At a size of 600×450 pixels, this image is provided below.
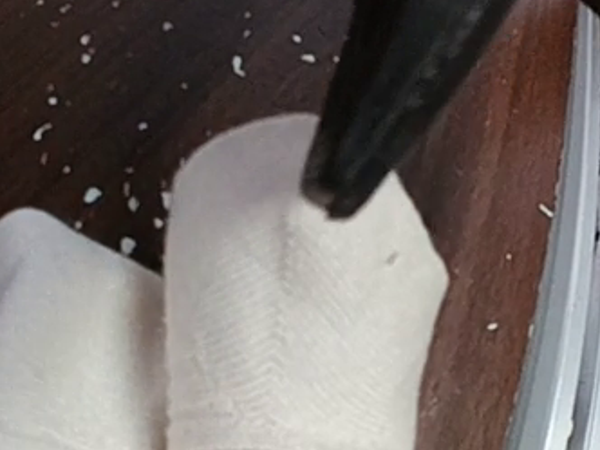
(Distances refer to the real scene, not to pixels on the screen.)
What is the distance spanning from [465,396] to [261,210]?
0.09m

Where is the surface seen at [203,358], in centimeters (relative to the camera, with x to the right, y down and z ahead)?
(-1.3, 1.8, 8.2)

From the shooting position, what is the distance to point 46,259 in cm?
9.1

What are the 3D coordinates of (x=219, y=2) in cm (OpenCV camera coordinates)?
(-2.2, -6.3, 16.4)

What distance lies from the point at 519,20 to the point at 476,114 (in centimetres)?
8.6

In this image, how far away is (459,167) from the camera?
0.18 m

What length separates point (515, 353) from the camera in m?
0.16

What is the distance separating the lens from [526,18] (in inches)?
10.12

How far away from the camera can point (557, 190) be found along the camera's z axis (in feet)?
0.67

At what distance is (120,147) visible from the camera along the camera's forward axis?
12.9 cm

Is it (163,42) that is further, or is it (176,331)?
(163,42)

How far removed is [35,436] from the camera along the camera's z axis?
0.241 ft

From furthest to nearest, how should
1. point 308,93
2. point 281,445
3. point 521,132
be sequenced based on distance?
point 521,132 > point 308,93 > point 281,445

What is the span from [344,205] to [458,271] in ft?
0.35

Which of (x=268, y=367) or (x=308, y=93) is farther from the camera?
(x=308, y=93)

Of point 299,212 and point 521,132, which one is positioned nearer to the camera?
point 299,212

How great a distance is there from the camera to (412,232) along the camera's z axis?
0.10 metres

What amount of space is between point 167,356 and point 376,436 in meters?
0.03

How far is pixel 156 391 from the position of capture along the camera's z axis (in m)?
0.09

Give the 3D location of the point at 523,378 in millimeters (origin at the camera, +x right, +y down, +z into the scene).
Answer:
(63, 42, 158)

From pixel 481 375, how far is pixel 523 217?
0.201ft

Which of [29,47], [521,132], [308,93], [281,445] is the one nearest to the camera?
[281,445]

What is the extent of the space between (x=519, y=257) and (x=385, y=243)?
104 millimetres
